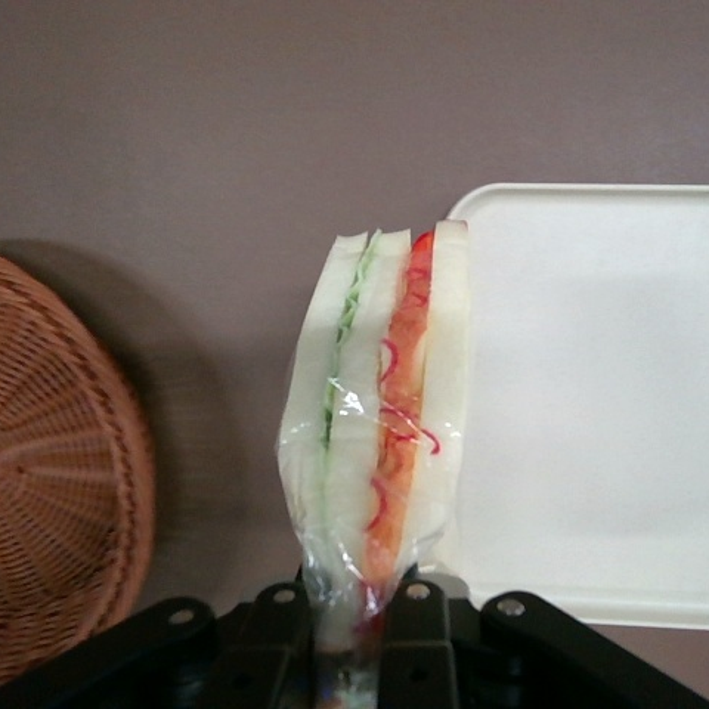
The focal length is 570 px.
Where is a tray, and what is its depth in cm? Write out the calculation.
Pixel: (684, 401)
Opposite edges: (677, 186), (677, 627)
Size in the image = 627 - 186 = 441 px
Actual size ≈ 27.2 cm
Depth = focal length · actual size / size in the image = 570 · 27.2 / 441 = 35.2 cm
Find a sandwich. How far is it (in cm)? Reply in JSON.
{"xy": [381, 401], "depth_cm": 13.9}
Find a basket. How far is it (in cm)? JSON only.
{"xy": [42, 473], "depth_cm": 37.3}
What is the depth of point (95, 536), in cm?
37.5
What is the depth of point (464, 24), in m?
0.321
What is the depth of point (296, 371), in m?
0.147
